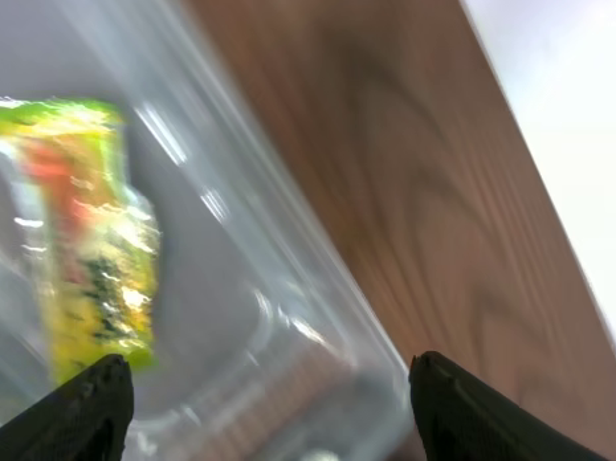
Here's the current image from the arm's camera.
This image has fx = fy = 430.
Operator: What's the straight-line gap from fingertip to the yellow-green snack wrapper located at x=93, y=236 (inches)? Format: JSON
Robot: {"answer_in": 5.5}
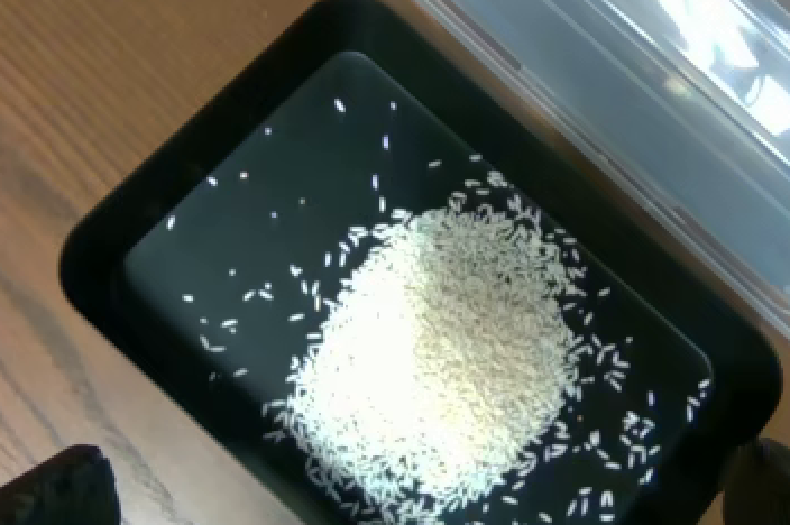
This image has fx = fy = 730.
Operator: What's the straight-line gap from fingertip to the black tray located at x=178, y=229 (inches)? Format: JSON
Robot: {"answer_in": 10.5}
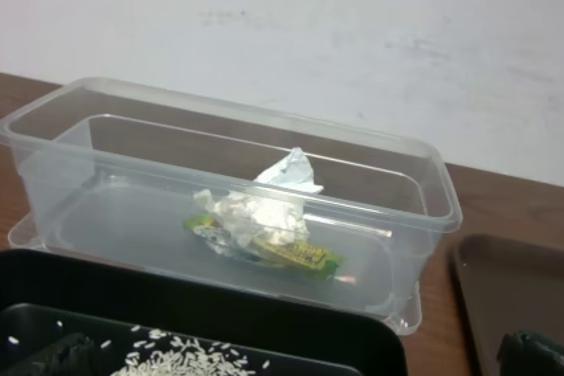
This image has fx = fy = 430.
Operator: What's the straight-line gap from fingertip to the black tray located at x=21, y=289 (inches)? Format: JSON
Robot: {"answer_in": 10.3}
